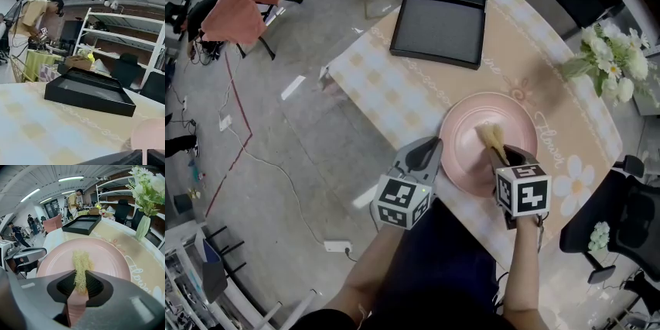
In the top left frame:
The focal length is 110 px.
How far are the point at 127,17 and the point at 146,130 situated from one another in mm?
2445

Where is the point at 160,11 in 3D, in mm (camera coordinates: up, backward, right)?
(1742, -2033, 1567)

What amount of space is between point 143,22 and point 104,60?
1.204m

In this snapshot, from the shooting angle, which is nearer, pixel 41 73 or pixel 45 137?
pixel 45 137

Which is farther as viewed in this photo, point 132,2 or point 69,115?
point 132,2

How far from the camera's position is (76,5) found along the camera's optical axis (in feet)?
13.481

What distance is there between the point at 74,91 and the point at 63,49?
12.980 feet

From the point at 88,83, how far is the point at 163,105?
35.3cm

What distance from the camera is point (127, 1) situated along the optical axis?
2.589m

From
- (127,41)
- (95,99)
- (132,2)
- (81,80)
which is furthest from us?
(132,2)

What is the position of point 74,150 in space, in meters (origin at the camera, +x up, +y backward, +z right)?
(-0.090, -0.154, -0.017)

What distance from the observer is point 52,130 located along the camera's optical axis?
0.623ft

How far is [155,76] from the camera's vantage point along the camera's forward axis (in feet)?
4.825

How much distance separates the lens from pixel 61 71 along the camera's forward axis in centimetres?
110.4

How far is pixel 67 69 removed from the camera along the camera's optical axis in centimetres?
103.7

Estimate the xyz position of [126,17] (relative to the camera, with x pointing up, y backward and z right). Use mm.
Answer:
(1324, -2097, 753)

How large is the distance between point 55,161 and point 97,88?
33.9 cm

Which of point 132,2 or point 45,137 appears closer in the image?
point 45,137

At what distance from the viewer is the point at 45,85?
37.9 cm

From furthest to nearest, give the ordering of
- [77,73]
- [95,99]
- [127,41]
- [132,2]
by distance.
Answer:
[132,2], [127,41], [77,73], [95,99]

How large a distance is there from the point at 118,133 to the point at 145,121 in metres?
0.057

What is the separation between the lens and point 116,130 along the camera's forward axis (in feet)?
0.687

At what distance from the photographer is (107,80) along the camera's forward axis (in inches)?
21.65
